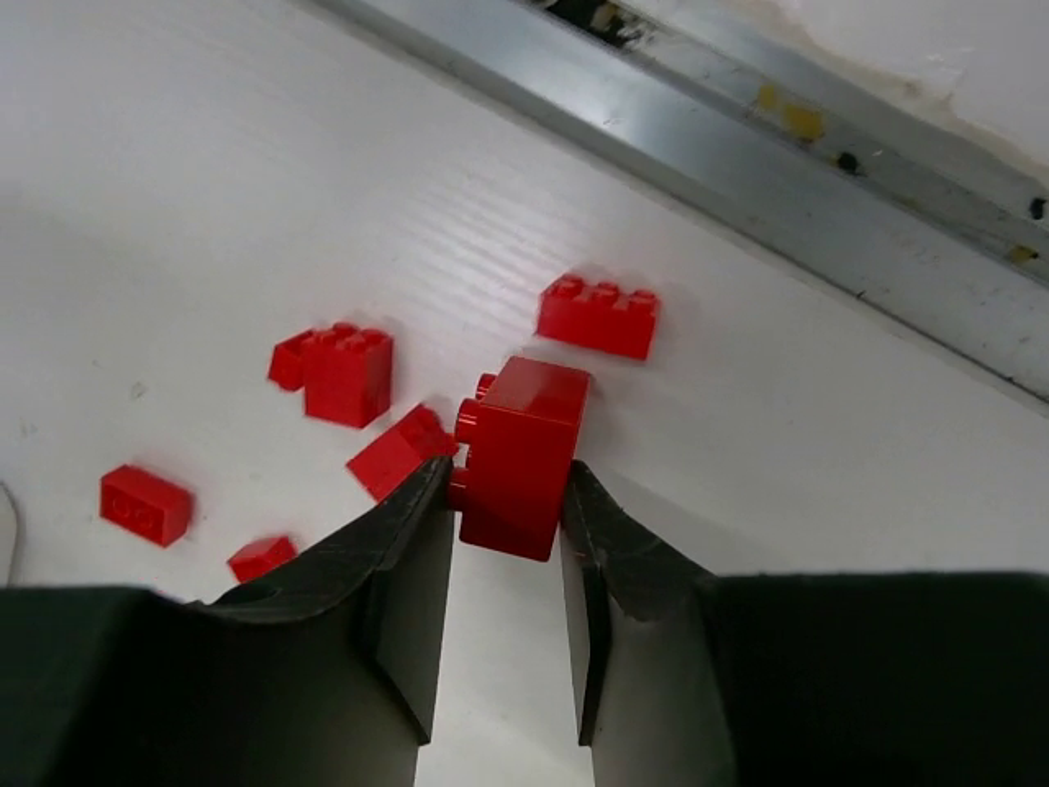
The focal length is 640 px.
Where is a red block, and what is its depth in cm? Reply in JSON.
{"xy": [602, 318], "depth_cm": 13.1}
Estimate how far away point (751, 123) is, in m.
0.134
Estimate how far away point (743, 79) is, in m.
0.134
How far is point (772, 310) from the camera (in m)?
0.134
